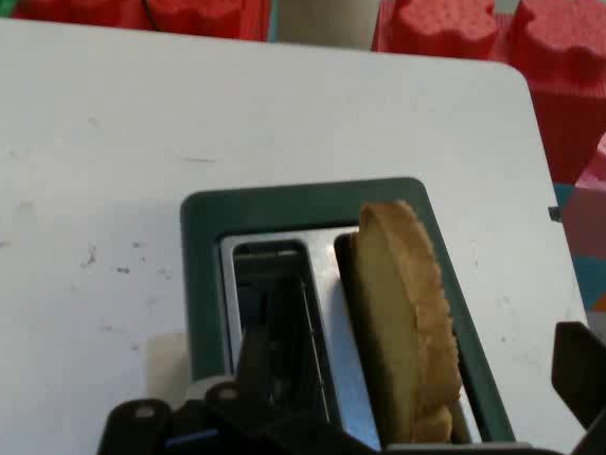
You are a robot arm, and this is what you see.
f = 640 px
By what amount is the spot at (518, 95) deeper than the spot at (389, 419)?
36.9 cm
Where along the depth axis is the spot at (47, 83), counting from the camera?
59.0 cm
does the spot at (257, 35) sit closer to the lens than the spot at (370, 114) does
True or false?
False
